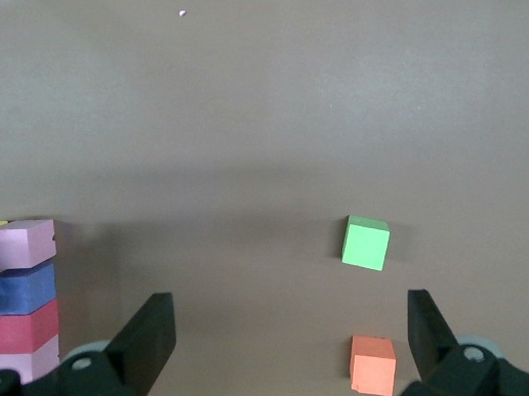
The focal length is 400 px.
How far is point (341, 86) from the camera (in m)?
0.61
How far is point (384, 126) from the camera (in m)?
0.62
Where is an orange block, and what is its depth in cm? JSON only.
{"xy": [373, 357], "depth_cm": 59.5}
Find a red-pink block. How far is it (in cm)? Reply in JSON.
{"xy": [15, 334], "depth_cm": 59.8}
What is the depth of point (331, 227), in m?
0.63
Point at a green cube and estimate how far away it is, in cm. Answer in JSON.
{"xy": [367, 234], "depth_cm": 57.8}
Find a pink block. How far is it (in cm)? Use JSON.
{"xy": [23, 243], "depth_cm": 57.7}
